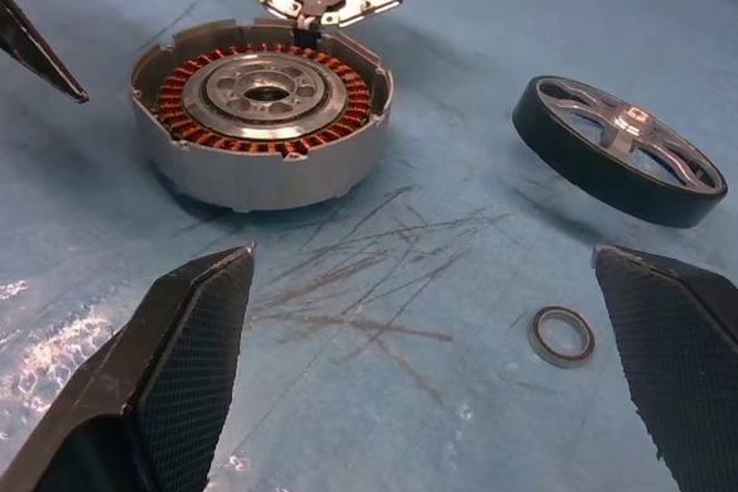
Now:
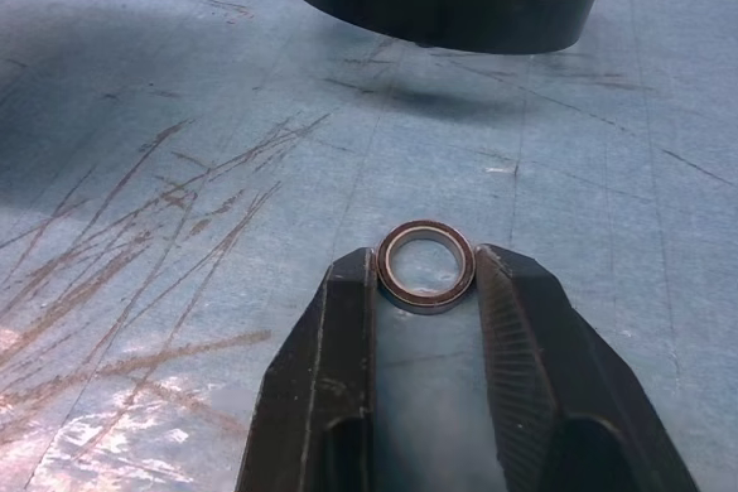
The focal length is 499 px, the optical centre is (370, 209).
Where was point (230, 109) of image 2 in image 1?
[445, 187]
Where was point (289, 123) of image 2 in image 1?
[483, 211]
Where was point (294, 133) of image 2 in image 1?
[485, 219]
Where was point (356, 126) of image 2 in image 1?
[526, 229]
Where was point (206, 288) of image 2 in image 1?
[417, 297]
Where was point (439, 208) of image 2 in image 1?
[571, 302]
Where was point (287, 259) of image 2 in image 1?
[468, 298]
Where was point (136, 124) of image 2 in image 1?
[384, 177]
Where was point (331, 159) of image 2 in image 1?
[506, 245]
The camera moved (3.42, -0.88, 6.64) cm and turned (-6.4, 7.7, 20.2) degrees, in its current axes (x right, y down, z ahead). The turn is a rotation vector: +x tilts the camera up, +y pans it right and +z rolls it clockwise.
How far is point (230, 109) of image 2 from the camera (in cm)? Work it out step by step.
Same point in image 1: (445, 187)
Lens distortion: small
With the camera's turn undone = (445, 187) rotated by (6.4, -7.7, -20.2) degrees = (357, 119)
Disparity in x = 357 - 230 = 127 px
Pixels from centre = 357 - 370 = -13 px
Depth = (focal length * move right - pixels from centre * move ahead) / disparity = (499 * 3.42 - (-13) * 6.64) / 127 = (1706.58 - (-86.32)) / 127 = 1792.9 / 127 = 14.1 cm
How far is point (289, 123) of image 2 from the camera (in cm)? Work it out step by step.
Same point in image 1: (483, 211)
Lens distortion: small
With the camera's turn undone = (483, 211) rotated by (6.4, -7.7, -20.2) degrees = (400, 129)
Disparity in x = 400 - 289 = 111 px
Pixels from centre = 400 - 370 = 30 px
Depth = (focal length * move right - pixels from centre * move ahead) / disparity = (499 * 3.42 - 30 * 6.64) / 111 = (1706.58 - 199.2) / 111 = 1507.38 / 111 = 13.6 cm
